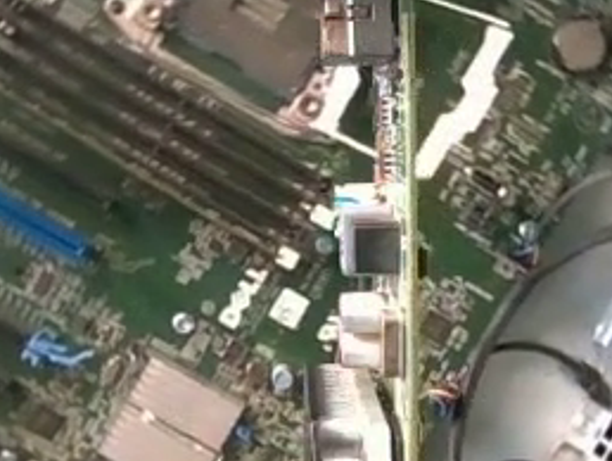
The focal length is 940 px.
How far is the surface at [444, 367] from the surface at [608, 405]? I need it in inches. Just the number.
2.9
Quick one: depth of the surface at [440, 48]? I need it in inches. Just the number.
14.4
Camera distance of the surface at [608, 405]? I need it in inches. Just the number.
15.0
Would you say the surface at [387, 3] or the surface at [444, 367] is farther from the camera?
surface at [444, 367]
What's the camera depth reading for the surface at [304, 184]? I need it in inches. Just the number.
14.2
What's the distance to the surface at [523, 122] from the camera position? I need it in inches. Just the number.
14.4
